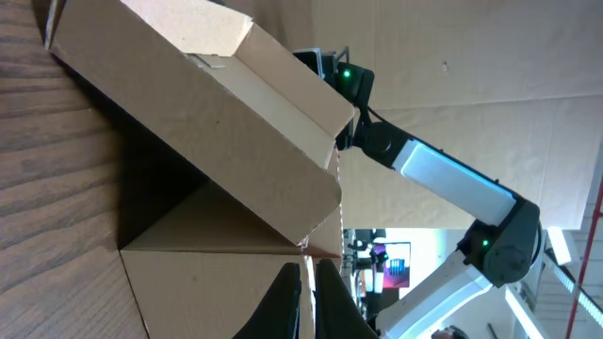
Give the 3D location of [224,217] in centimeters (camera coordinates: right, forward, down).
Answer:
(-4.7, 18.2, 2.8)

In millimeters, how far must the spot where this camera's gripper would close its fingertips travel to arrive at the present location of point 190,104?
78

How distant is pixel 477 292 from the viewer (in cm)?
46.9

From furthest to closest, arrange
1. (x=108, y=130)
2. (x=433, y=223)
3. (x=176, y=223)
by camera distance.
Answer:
(x=433, y=223)
(x=176, y=223)
(x=108, y=130)

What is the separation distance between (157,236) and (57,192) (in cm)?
5.5

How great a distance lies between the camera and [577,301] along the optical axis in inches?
124.82

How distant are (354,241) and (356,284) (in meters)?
0.39

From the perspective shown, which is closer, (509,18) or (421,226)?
(509,18)

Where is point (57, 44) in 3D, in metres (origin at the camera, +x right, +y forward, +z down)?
(-0.103, 0.126, -0.052)

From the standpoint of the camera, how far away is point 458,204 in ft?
1.50

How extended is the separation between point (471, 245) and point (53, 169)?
1.698 feet

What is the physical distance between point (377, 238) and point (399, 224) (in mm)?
2092

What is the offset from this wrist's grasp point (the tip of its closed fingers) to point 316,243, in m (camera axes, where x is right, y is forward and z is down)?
(0.016, 0.257, 0.051)

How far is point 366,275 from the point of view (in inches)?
101.91

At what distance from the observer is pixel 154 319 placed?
177mm

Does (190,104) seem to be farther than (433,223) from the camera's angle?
No

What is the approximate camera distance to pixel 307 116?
303 mm

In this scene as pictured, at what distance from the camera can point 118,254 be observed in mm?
162

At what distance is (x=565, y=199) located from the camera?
35.66 inches

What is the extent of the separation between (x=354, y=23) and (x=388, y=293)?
97.95 inches

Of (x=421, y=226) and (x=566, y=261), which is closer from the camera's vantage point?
(x=421, y=226)

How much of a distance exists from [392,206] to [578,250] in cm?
331.9

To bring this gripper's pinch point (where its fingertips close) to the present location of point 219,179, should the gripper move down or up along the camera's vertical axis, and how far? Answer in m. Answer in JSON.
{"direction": "up", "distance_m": 0.030}

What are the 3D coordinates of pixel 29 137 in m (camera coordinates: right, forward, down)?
(-0.108, 0.120, -0.013)

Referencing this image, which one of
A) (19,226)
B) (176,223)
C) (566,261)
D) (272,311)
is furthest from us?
(566,261)

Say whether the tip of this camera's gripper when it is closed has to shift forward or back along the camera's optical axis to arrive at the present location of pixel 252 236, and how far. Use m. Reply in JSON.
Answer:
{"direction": "forward", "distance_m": 0.061}

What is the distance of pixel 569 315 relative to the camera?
326.5 centimetres
